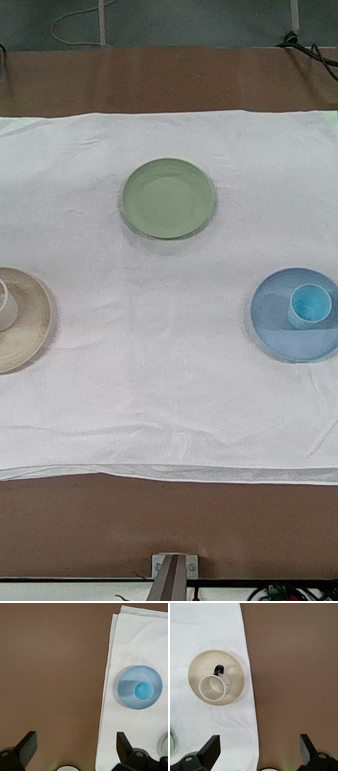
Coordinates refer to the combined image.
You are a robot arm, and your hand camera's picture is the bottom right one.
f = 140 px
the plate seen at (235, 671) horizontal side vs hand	Left
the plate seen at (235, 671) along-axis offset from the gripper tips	39.6 centimetres
